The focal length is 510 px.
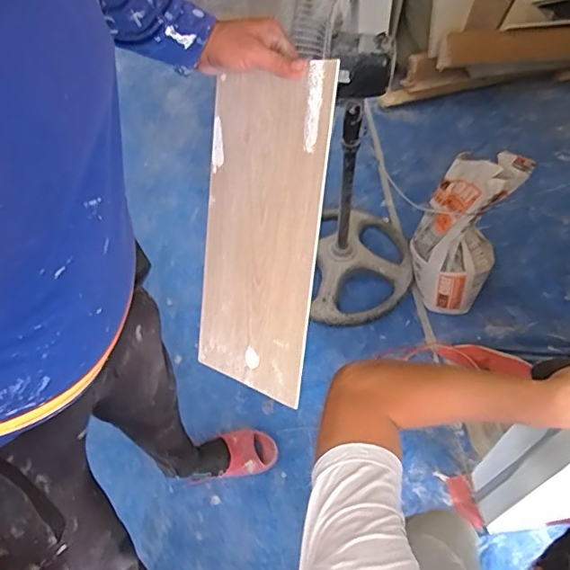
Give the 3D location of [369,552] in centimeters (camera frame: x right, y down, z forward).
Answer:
(8.1, 25.8, 49.3)

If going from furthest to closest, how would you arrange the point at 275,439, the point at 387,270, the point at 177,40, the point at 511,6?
the point at 511,6
the point at 387,270
the point at 275,439
the point at 177,40

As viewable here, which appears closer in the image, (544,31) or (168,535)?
(168,535)

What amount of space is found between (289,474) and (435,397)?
828mm

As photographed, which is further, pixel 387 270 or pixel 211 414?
pixel 387 270

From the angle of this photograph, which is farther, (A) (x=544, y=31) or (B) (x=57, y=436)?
(A) (x=544, y=31)

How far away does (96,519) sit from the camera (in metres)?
0.700

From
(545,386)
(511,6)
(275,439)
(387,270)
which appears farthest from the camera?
(511,6)

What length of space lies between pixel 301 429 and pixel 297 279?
2.961 ft

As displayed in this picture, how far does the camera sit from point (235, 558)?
1.218 m

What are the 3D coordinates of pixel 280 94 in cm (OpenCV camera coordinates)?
(-0.5, -21.5, 57.6)

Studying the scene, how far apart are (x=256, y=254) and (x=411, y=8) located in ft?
6.546

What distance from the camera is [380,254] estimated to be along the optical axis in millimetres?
1752

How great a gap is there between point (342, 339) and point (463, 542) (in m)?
0.709

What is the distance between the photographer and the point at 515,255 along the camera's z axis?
175.2cm

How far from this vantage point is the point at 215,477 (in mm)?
1300

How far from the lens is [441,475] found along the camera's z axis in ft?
4.275

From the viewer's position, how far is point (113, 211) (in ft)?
1.231

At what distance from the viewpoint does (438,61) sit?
6.810 ft

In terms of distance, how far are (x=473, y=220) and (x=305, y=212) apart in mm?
966

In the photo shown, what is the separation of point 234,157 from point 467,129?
1.863 m

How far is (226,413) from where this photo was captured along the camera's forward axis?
1428mm

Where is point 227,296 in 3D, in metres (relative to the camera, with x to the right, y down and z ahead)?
(-0.077, 0.015, 0.681)
